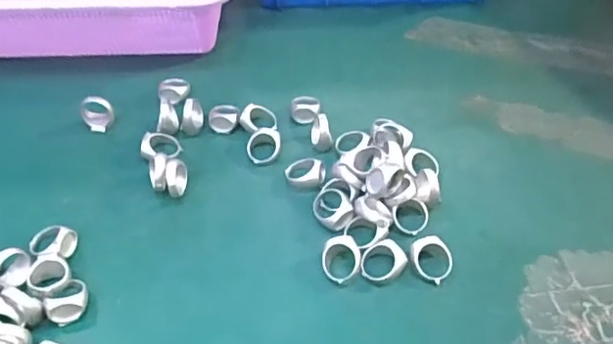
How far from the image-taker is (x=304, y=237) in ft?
1.19

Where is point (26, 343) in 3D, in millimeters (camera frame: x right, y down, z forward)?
(-154, 94, 309)

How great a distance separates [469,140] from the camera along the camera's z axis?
42.4cm

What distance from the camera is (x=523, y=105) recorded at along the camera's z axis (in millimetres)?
448

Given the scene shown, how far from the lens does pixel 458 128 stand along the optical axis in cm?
43.3

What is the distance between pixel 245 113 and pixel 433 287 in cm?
18.8

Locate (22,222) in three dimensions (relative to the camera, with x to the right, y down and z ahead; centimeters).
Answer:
(-19.1, 3.4, 37.7)

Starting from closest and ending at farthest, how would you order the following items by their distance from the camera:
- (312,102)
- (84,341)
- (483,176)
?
(84,341) < (483,176) < (312,102)

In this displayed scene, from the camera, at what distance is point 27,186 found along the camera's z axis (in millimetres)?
404

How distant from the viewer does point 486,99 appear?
0.46m

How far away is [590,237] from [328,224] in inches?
6.71

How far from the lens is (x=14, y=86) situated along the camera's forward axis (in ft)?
1.57

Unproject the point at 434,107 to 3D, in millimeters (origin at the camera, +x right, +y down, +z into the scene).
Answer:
(103, -52, 453)

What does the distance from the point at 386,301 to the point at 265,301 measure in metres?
0.07

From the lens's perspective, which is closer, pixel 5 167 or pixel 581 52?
pixel 5 167

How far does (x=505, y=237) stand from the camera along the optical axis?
367mm

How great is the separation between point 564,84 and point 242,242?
0.29 meters

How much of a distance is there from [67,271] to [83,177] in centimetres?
9.0

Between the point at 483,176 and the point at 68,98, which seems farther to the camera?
the point at 68,98

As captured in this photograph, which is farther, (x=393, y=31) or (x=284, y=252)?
(x=393, y=31)

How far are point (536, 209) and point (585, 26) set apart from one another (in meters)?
0.23

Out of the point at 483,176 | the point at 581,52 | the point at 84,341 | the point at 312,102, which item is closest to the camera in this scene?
the point at 84,341

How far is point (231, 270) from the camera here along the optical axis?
0.35 m
